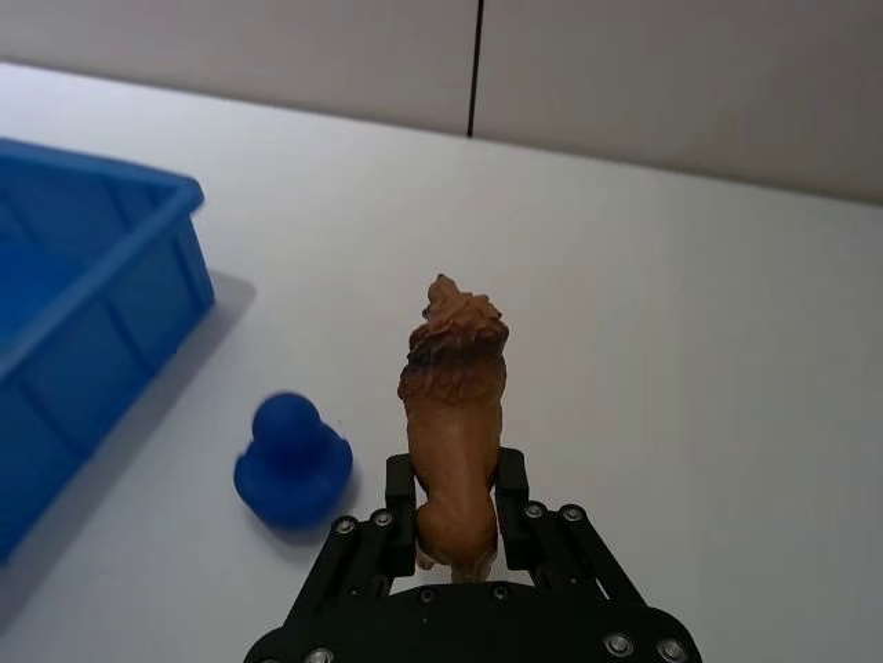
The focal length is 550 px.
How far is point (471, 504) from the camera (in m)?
0.152
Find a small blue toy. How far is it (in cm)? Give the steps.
Pixel: (293, 470)
Edges: (267, 522), (317, 411)
Size in pixels = √((317 − 267)² + (522 − 411)²) = 122 px
Real size ≈ 4.5 cm
Distance = focal length × real size / size in pixels = 550 × 4.5 / 122 = 20.3 cm
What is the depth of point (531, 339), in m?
0.298
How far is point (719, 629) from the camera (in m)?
0.200
